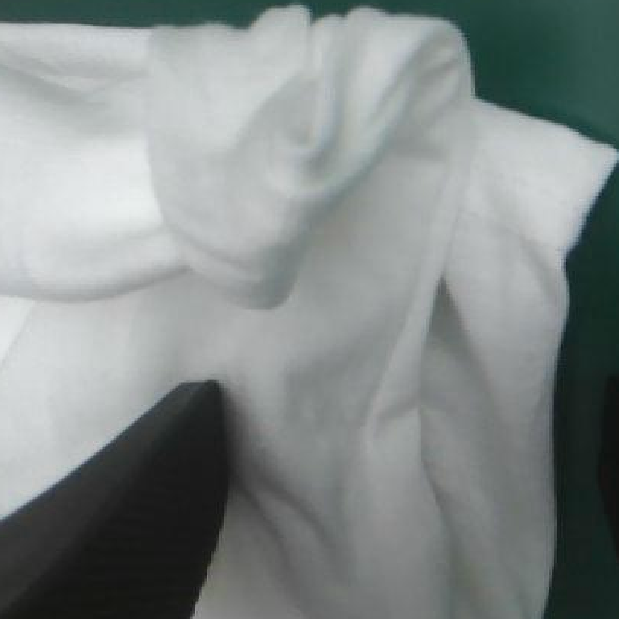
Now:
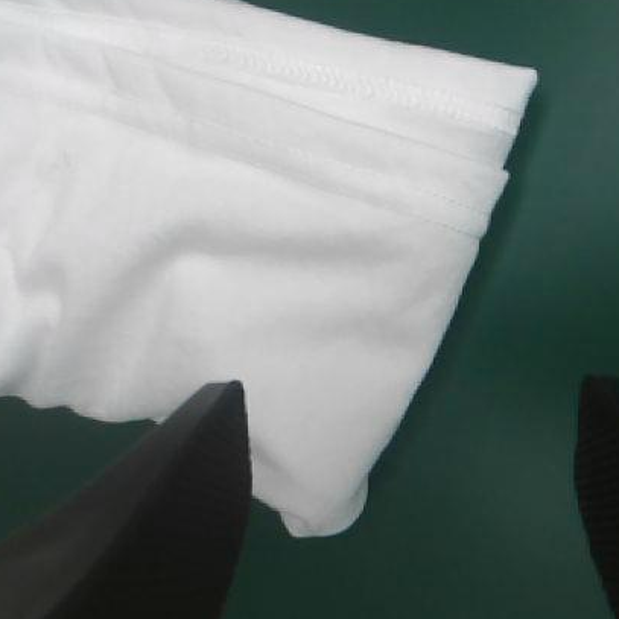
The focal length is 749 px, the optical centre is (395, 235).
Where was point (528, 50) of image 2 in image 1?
out of view
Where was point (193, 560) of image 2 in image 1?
on the gripper
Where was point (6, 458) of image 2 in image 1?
out of view
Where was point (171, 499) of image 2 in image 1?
on the gripper
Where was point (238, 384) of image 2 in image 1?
on the gripper
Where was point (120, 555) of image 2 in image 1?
on the gripper
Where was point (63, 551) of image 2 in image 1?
on the gripper
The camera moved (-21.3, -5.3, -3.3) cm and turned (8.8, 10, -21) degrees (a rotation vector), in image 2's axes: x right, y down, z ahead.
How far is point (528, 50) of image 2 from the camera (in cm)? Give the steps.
Match in image 1: out of view, so can't triangulate
Depth by eye ≈ 21.8 cm
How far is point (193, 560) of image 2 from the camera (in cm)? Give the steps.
Match in image 1: it moves with the camera, so can't triangulate
Depth by eye ≈ 9.6 cm
